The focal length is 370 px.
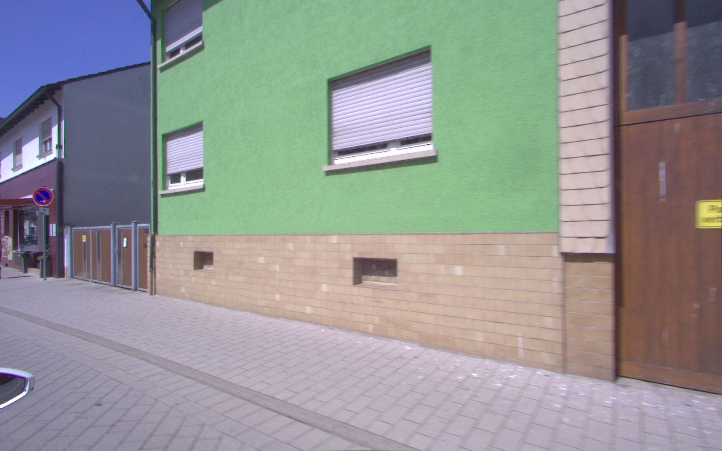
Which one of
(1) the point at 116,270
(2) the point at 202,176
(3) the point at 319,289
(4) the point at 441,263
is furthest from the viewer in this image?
(1) the point at 116,270

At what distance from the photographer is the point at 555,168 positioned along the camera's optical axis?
3918 millimetres

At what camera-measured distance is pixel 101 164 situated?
45.7 feet

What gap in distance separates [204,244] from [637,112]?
7383mm

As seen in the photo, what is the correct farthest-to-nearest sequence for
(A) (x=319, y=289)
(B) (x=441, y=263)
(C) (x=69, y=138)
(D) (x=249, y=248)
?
(C) (x=69, y=138) → (D) (x=249, y=248) → (A) (x=319, y=289) → (B) (x=441, y=263)

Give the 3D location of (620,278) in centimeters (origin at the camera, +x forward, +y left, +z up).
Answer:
(378, -265, -45)

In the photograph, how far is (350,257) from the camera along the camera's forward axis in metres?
5.44

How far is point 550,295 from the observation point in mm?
3872

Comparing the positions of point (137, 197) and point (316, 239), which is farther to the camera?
point (137, 197)

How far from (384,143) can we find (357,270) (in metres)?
1.82

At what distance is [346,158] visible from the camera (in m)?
5.75

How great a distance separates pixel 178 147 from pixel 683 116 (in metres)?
9.03

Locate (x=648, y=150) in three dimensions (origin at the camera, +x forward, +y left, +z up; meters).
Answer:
(3.67, -2.85, 0.78)

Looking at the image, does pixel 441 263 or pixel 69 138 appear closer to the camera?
pixel 441 263

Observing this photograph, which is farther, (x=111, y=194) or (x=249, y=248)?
(x=111, y=194)

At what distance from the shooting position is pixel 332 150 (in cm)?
582

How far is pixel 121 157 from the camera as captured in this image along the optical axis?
14.5 m

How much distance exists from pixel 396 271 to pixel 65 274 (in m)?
13.4

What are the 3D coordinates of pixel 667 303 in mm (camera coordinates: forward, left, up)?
(3570, -2958, -660)

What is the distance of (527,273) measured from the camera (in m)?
4.01

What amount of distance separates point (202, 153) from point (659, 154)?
7849 mm

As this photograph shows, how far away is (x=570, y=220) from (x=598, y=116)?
3.31 feet

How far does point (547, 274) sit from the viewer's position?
12.8 feet
